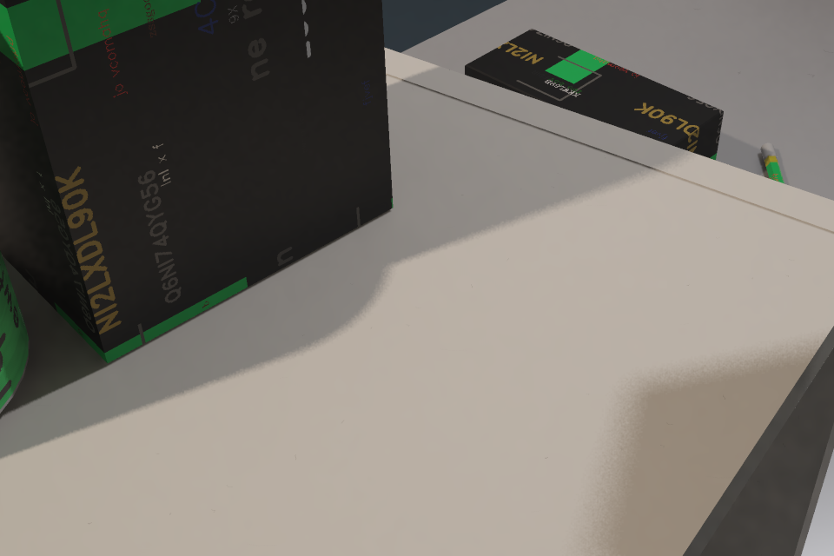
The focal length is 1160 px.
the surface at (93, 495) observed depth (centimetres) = 25.8
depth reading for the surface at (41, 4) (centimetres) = 23.0
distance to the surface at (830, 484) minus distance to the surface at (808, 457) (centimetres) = 14.2
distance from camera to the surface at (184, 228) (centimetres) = 28.4
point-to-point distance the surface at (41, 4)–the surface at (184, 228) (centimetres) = 7.0
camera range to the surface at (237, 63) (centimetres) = 27.0
